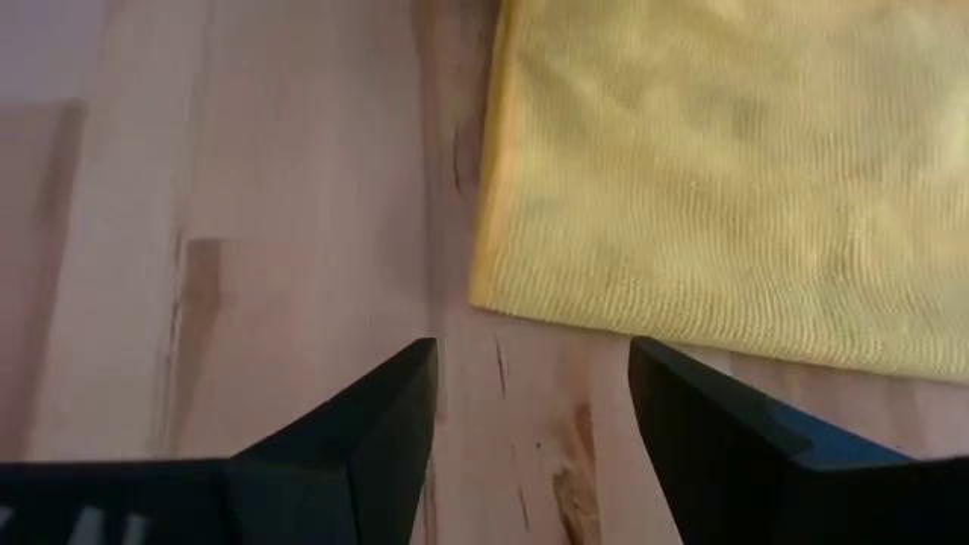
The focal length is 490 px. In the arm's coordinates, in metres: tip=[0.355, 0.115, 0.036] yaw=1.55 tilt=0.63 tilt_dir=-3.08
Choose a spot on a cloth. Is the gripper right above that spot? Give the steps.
Cloth: pixel (724, 168)
Where the gripper would land: (534, 372)
Offset right in the image: about 0.065 m
Offset up in the image: about 0.067 m
Image right, in the arm's axes = (cos(yaw), sin(yaw)) = (cos(1.55), sin(1.55)) = (0.021, 1.000)
Image up, in the arm's axes = (-sin(yaw), cos(yaw)) = (-1.000, 0.021)
Move = offset right * image right + offset up * image up = 0.065 * (0.021, 1.000) + 0.067 * (-1.000, 0.021) = (-0.066, 0.066) m
Goal = tip + move = (0.355, 0.115) + (-0.066, 0.066) = (0.289, 0.181) m
Distance to move = sqrt((-0.066)^2 + 0.066^2) = 0.093 m
Lined up (within 0.02 m)? 0.093 >= 0.02, so no
